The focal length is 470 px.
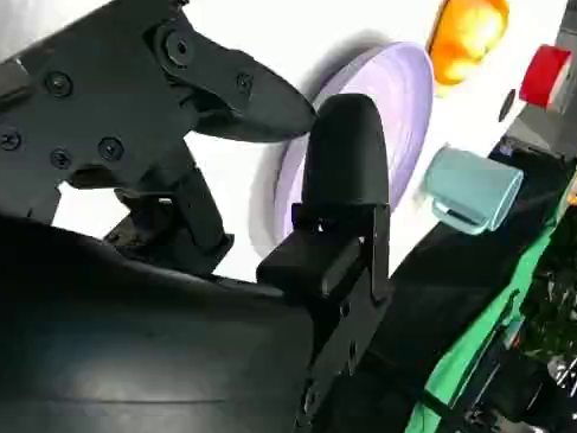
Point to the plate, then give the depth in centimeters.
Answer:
(397, 101), 38.5 centimeters

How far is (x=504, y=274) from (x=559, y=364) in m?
3.749

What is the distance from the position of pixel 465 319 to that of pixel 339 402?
0.291 metres

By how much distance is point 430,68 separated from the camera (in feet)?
1.183

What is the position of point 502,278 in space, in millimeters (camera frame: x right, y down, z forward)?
(447, 129, 940)

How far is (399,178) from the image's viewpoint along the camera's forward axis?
1.422 ft

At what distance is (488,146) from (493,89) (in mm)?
139

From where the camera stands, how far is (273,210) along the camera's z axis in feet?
1.059

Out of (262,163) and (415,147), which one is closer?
(262,163)

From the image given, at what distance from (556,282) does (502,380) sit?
4.654ft

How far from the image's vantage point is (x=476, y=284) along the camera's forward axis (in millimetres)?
936

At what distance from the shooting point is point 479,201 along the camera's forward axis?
1.681ft

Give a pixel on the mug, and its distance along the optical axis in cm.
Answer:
(474, 190), 51.5 cm

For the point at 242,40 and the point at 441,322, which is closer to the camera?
the point at 242,40

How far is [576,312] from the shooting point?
152.71 inches

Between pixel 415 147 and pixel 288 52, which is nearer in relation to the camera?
pixel 288 52

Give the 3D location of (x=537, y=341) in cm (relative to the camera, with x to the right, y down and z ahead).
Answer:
(215.2, 108.1, 387.1)

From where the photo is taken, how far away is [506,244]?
988 millimetres

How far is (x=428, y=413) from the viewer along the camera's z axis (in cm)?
83.3
